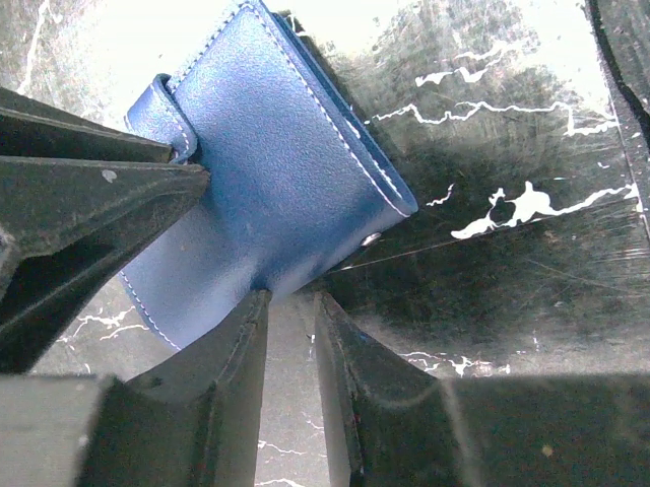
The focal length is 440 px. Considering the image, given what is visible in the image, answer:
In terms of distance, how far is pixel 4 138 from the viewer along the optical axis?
8.8 centimetres

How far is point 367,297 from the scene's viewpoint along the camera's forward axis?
14.6cm

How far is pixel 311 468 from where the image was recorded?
0.576 feet

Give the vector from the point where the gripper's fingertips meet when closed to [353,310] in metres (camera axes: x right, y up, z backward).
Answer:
(0.022, -0.004, 0.000)

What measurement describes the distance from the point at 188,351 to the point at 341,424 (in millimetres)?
36

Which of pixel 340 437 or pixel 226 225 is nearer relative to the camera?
pixel 340 437

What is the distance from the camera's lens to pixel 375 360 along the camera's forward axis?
0.086 metres

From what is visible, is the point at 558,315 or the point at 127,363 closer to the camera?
the point at 558,315

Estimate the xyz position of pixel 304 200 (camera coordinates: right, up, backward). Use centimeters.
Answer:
(-0.6, 1.2, -12.5)

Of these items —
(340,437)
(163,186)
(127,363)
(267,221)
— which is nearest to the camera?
(340,437)

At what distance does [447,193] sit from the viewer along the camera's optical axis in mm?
128

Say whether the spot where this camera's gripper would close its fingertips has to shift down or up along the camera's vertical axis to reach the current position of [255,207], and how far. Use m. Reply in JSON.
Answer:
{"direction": "up", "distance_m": 0.030}

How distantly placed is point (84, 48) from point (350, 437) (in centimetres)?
16.9

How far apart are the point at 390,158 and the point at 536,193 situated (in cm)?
4.0

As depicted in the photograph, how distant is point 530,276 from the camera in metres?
0.126

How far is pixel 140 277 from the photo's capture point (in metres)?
0.155

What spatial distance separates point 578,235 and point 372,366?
0.240ft

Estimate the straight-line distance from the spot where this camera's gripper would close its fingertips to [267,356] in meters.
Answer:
0.033

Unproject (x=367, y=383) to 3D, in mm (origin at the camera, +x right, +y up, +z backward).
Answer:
(7, -23, -72)

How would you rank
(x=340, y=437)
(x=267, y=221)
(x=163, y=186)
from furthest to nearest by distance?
(x=267, y=221)
(x=163, y=186)
(x=340, y=437)

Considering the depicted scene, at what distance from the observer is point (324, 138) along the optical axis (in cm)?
11.8

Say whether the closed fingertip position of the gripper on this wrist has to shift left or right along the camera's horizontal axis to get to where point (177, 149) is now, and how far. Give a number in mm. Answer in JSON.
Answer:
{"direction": "left", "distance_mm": 34}

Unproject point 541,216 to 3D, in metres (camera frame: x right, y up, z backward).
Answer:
(0.058, 0.007, -0.121)

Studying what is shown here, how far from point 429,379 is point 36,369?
237 mm

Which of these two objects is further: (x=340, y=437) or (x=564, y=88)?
(x=564, y=88)

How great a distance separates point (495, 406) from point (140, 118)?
0.141m

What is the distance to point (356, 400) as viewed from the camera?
0.202ft
